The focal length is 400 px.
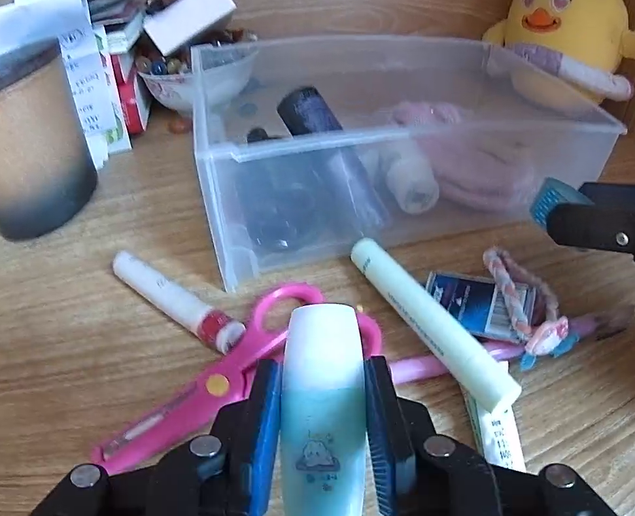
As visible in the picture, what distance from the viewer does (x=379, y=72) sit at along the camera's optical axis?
296 millimetres

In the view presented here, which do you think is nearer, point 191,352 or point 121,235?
point 191,352

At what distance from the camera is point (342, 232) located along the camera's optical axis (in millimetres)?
196

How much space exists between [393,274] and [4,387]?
0.202 meters

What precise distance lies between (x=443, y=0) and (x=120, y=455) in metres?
0.498

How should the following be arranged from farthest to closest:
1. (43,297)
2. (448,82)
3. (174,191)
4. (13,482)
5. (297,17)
(297,17) → (448,82) → (174,191) → (43,297) → (13,482)

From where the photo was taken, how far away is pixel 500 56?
0.957 feet

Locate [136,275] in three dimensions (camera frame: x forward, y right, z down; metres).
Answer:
(0.186, -0.090, 0.008)

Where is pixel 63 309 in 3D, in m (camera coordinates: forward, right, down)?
(0.184, -0.137, 0.027)

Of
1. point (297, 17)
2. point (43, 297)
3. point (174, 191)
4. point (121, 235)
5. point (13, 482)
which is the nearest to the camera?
point (13, 482)

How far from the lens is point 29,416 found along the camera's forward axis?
0.457ft

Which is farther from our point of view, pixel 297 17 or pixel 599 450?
pixel 297 17

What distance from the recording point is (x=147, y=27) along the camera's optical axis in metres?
0.262

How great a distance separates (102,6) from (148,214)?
0.530 ft

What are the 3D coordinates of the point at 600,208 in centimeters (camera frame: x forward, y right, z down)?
(13.4, 11.6, -2.1)

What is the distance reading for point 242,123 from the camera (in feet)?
0.989

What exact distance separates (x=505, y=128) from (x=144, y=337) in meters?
0.198

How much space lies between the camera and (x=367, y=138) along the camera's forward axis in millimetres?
155

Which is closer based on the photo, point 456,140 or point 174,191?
point 456,140

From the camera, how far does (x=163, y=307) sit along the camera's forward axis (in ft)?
0.579

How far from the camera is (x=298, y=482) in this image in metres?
0.097

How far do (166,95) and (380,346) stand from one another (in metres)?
0.262

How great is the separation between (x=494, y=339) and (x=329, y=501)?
0.344 feet
